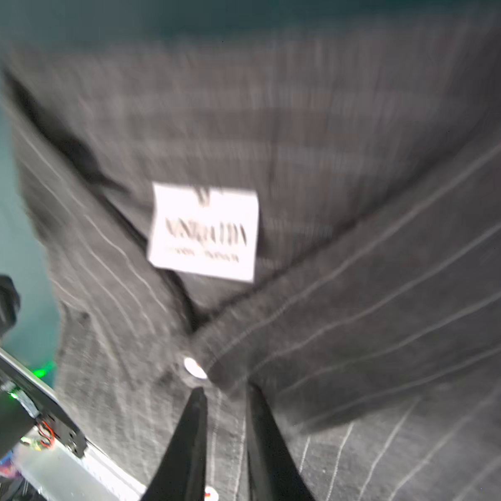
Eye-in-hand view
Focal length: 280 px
Reading the image from its top edge downward, does the top button at x=194, y=368 come after the neck label at x=203, y=232? yes
In a top-to-bottom list of what's in the photo, would the neck label at x=203, y=232 be placed ahead of the top button at x=194, y=368? yes
